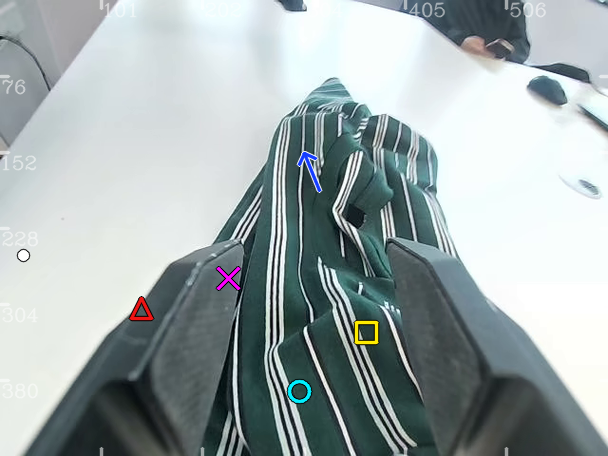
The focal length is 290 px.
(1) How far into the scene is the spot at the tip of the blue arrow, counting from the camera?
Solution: 24.0 centimeters
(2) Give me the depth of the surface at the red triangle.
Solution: 6.2 centimeters
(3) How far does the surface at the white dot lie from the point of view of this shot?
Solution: 16.8 centimeters
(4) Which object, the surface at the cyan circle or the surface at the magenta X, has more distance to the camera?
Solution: the surface at the cyan circle
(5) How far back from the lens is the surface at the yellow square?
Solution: 14.3 centimeters
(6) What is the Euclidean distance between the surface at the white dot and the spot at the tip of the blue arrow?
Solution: 19.7 centimeters
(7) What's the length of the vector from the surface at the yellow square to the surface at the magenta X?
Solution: 8.3 centimeters
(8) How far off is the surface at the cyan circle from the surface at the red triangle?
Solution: 9.1 centimeters
